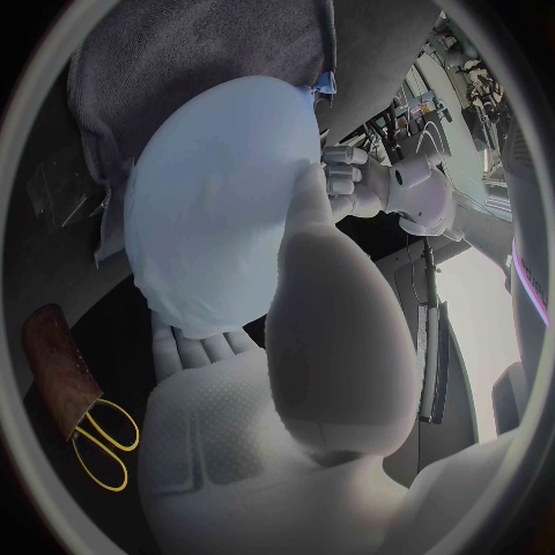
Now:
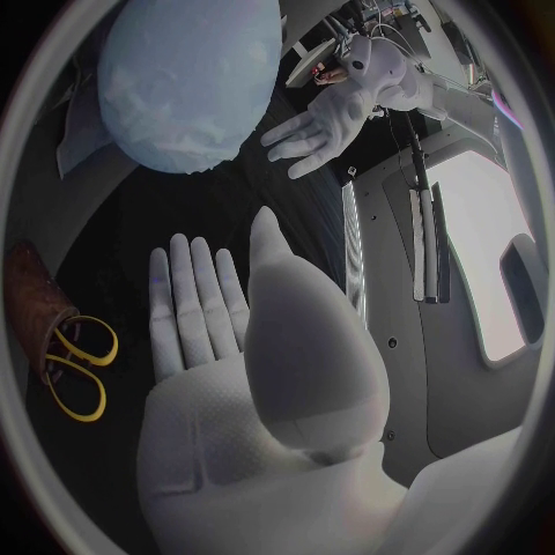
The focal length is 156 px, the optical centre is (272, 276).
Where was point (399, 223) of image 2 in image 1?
[406, 318]
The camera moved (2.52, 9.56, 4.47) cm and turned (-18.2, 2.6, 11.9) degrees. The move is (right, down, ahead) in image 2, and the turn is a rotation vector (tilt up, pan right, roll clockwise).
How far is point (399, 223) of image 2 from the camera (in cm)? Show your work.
In image 1: (406, 318)
Lens distortion: too large to triangulate
Depth by eye ≈ 132.7 cm
